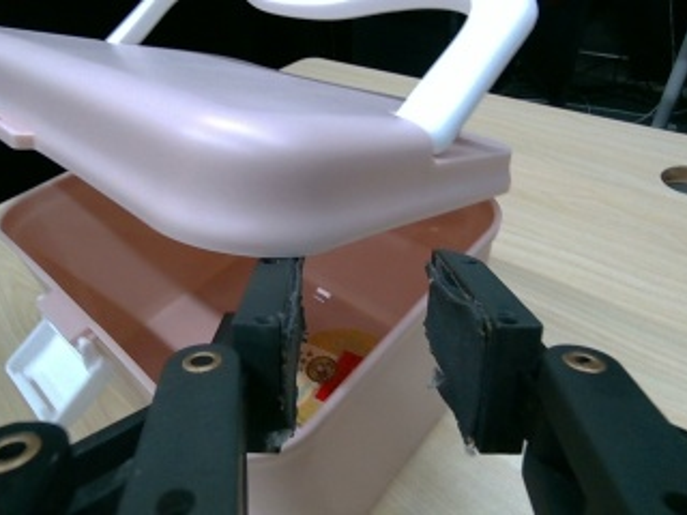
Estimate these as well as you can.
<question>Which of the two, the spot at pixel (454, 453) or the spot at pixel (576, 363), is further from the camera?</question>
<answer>the spot at pixel (454, 453)</answer>
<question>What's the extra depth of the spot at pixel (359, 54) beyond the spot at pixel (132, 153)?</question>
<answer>1.521 meters</answer>
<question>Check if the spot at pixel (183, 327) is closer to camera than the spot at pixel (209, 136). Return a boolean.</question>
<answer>false</answer>
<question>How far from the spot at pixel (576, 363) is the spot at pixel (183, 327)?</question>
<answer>0.303 meters</answer>
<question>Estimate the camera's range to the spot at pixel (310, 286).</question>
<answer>0.344 meters</answer>
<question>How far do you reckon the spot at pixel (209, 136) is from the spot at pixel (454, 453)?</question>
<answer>0.228 meters</answer>
